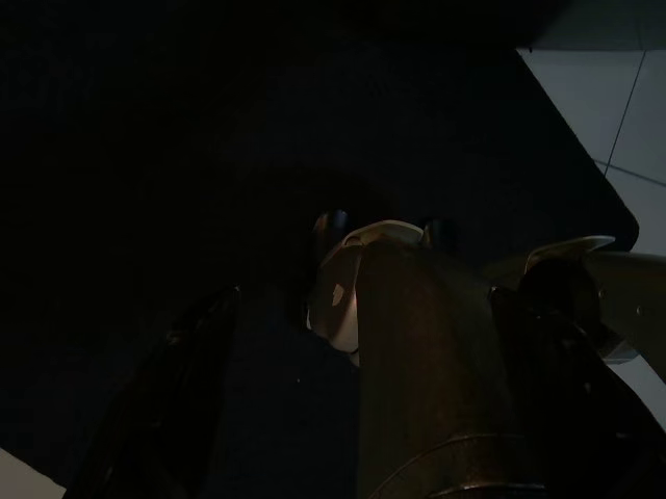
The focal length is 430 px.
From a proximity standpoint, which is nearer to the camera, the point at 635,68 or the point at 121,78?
the point at 121,78

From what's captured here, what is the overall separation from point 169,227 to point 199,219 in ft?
0.135

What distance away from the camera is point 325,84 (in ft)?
1.997

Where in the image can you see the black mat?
(208, 155)

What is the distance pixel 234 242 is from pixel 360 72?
0.312m

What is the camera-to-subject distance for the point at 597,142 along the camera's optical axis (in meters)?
0.773

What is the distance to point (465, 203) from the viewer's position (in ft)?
2.248

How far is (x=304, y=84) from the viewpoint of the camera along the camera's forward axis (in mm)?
600

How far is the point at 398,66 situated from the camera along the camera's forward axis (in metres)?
0.636

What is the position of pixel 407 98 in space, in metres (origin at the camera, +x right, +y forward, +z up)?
(0.109, 0.645, 0.230)

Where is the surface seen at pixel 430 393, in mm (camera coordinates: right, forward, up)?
(27, 122, -42)

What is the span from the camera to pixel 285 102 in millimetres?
596

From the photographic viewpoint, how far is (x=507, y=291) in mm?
107

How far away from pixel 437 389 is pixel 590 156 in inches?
31.70

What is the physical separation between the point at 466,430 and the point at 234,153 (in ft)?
1.794

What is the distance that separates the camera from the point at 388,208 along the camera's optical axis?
659 mm

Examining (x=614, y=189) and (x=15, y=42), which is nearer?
(x=15, y=42)

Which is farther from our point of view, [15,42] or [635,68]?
[635,68]
